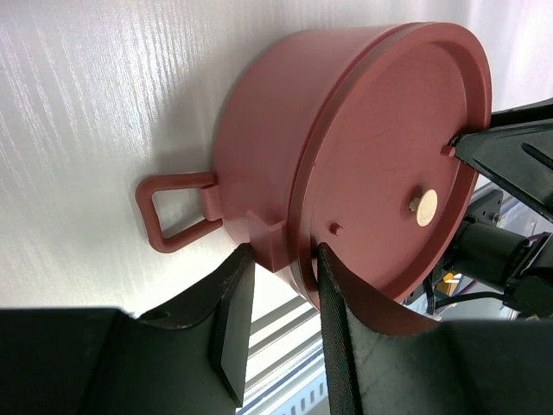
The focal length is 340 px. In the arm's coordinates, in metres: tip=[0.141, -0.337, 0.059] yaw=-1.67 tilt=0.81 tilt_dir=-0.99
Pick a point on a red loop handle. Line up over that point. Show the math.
Red loop handle: pixel (191, 181)
Spot straight below the gripper: (225, 215)
Error right in the image ~ -0.021 m
Error up in the image ~ 0.027 m
Image right, in the arm's axes = (cos(yaw), sin(yaw)) = (cos(-1.67), sin(-1.67)) = (-0.099, -0.995)
Image up, in the arm's axes = (-sin(yaw), cos(yaw)) = (0.995, -0.099)
Move = error right * image right + error up * image up = -0.021 * (-0.099, -0.995) + 0.027 * (0.995, -0.099) = (0.029, 0.018) m
Goal = tip + move = (0.141, -0.337) + (0.029, 0.018) = (0.170, -0.319) m
Distance to move = sqrt(0.029**2 + 0.018**2) = 0.034 m
Lined up before moving (within 0.02 m)? 0.034 >= 0.02, so no
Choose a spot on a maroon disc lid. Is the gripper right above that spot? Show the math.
Maroon disc lid: pixel (381, 194)
Spot straight below the gripper: (225, 215)
Error right in the image ~ 0.053 m
Error up in the image ~ 0.017 m
Image right, in the arm's axes = (cos(yaw), sin(yaw)) = (cos(-1.67), sin(-1.67)) = (-0.099, -0.995)
Image up, in the arm's axes = (-sin(yaw), cos(yaw)) = (0.995, -0.099)
Move = error right * image right + error up * image up = 0.053 * (-0.099, -0.995) + 0.017 * (0.995, -0.099) = (0.012, -0.054) m
Goal = tip + move = (0.141, -0.337) + (0.012, -0.054) = (0.153, -0.391) m
Distance to move = sqrt(0.012**2 + (-0.054)**2) = 0.055 m
Lined up (within 0.02 m)? 0.055 >= 0.02, so no
